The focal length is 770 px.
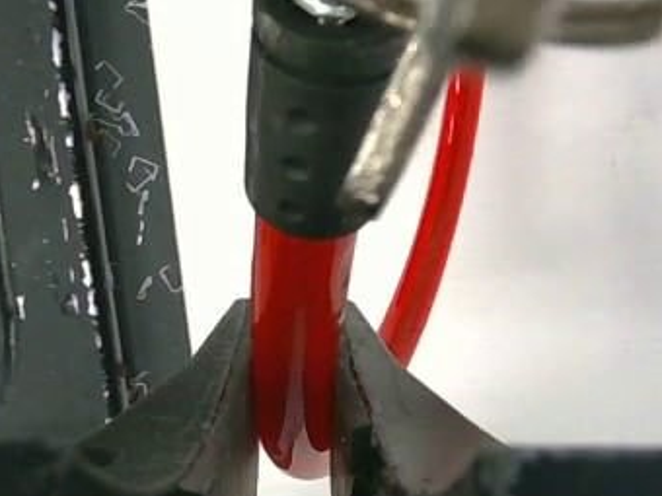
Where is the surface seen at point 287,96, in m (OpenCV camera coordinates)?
(-0.005, -0.016, 0.080)

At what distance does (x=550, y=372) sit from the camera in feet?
1.102

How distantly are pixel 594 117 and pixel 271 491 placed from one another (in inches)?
8.76

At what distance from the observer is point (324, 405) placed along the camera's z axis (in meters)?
0.122

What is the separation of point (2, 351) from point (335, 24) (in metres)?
0.340

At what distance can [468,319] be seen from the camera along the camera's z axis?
337 mm

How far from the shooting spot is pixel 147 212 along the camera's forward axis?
0.365m

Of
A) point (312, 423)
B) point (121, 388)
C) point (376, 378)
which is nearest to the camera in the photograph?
point (376, 378)

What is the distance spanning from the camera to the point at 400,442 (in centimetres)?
8.1

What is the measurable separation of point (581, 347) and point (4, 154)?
275 millimetres

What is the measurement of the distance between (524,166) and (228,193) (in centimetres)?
12.9

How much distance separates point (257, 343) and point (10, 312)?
0.288m

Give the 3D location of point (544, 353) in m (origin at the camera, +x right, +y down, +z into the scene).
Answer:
(0.092, 0.045, 0.335)

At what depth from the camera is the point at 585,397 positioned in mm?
336

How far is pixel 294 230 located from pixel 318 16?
1.14 inches

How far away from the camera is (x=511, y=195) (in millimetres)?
326

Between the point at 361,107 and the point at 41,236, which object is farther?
the point at 41,236

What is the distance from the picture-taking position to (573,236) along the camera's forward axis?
32.5cm

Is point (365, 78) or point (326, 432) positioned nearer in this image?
point (365, 78)

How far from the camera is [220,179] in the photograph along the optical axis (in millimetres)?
341

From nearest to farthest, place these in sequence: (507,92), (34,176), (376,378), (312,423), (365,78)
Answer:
(365,78) → (376,378) → (312,423) → (507,92) → (34,176)

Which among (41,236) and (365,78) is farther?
(41,236)

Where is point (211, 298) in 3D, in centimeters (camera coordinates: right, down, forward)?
(-5.5, 2.3, 35.1)
